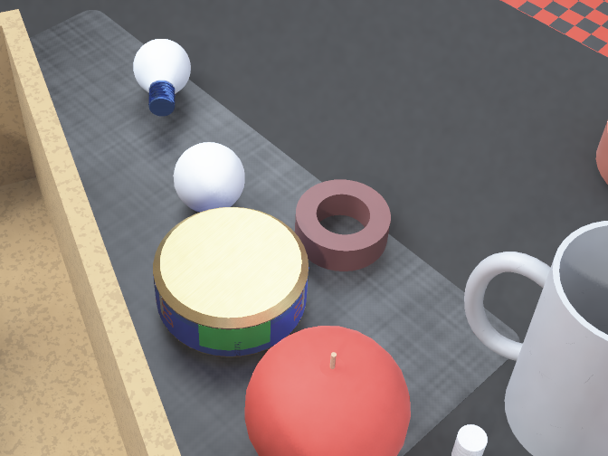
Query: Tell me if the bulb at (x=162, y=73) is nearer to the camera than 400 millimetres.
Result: Nope.
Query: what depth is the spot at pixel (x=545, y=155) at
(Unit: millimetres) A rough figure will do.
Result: 667 millimetres.
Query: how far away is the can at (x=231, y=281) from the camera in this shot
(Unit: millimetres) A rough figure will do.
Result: 543 millimetres.
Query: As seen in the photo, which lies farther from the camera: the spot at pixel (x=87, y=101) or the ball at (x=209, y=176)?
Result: The spot at pixel (x=87, y=101).
